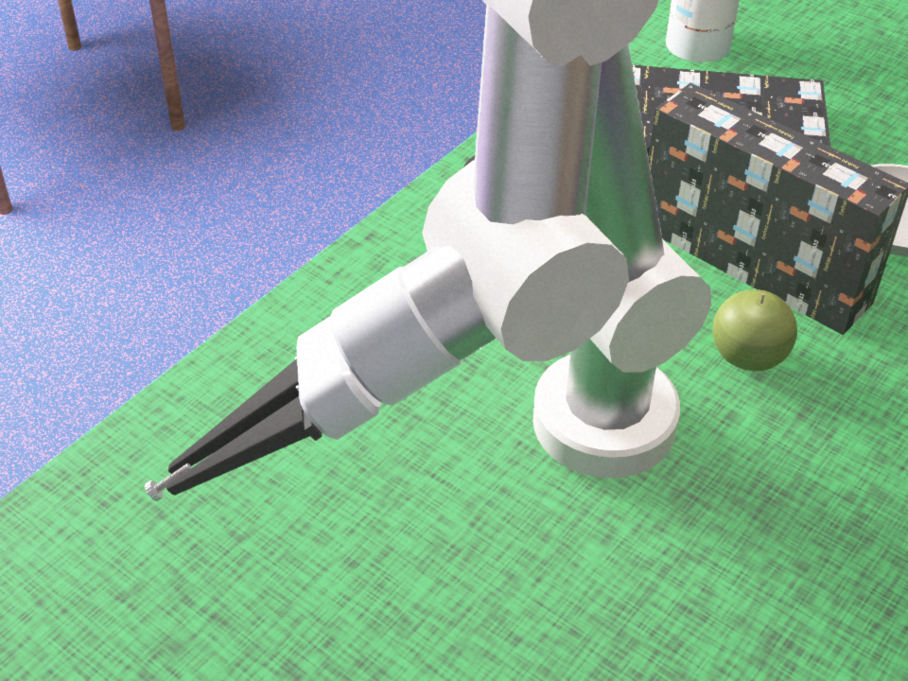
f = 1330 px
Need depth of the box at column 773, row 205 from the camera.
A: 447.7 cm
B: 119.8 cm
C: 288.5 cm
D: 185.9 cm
B
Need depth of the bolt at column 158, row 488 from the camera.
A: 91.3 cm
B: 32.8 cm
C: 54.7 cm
A
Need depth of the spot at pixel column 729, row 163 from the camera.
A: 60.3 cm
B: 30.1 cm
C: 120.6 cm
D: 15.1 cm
C
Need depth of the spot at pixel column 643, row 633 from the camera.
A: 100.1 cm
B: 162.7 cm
A
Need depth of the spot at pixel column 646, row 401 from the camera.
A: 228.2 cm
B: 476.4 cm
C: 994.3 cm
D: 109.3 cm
D
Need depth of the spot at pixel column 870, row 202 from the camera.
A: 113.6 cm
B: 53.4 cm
A
